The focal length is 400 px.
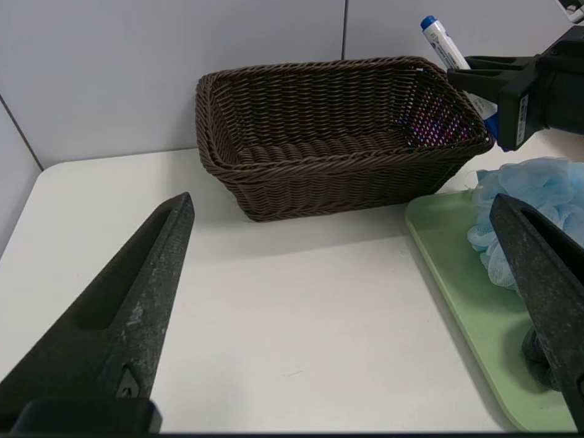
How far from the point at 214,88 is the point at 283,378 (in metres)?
0.333

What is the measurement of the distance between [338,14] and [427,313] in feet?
1.138

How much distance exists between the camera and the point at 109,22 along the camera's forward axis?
1.414 ft

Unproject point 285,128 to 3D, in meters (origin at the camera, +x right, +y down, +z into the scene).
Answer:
(-0.008, -0.120, 0.531)

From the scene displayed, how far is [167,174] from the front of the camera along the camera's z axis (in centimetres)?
51.4

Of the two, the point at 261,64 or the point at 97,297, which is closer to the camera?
the point at 97,297

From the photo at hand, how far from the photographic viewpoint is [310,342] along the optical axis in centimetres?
34.4

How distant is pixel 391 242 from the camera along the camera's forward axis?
1.380ft

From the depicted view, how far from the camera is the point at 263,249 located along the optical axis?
0.420 m

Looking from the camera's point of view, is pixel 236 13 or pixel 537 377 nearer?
pixel 537 377

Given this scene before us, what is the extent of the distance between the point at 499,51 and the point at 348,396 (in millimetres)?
480

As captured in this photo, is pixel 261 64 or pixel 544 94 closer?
pixel 544 94

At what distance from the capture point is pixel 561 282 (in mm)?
85

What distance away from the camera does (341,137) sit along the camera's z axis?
21.67 inches

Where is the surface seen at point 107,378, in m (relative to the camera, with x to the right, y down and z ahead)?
(-0.031, 0.027, 0.069)

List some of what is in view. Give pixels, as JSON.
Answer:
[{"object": "marker", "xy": [446, 51]}, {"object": "brown basket", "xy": [334, 156]}]

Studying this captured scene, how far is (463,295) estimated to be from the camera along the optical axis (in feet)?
1.209

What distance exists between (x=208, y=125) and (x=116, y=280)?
1.170 ft
